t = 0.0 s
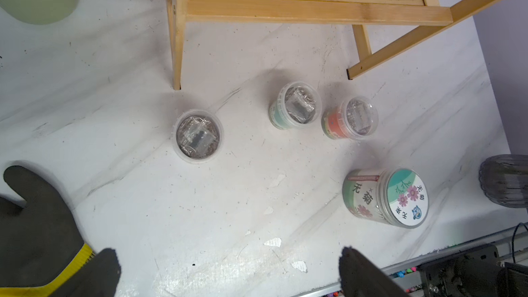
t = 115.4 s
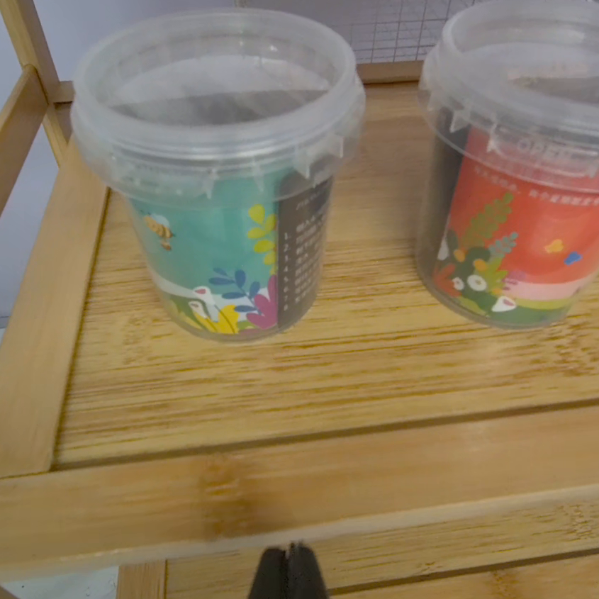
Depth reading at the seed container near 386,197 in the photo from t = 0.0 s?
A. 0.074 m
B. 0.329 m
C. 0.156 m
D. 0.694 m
B
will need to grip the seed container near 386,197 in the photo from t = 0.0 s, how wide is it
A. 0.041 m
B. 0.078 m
B
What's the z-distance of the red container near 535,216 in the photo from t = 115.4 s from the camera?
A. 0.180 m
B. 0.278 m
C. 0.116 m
C
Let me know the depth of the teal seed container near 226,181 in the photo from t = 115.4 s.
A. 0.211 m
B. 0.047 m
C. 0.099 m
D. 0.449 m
C
